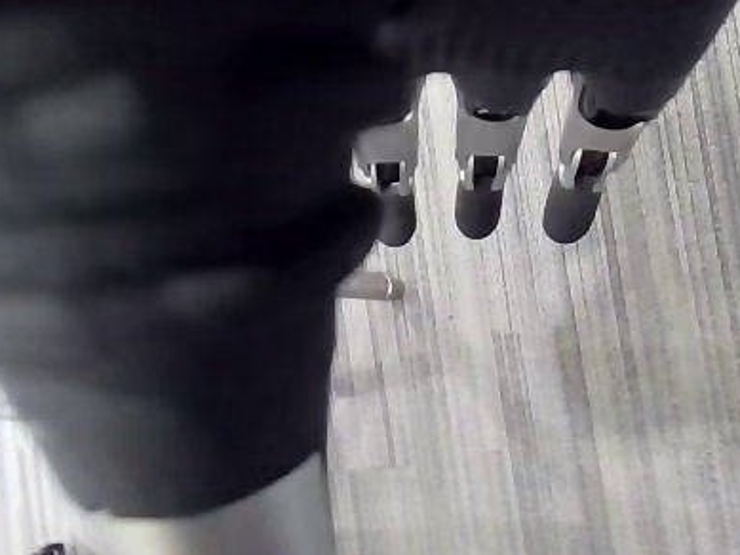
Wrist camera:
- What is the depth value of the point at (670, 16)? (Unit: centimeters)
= 7.7
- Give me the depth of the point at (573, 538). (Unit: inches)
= 24.1
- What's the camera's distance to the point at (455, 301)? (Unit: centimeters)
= 71.6
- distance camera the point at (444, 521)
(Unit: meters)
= 0.707
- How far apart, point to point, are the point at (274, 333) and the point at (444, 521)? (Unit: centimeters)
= 72.3
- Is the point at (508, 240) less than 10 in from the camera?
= nope
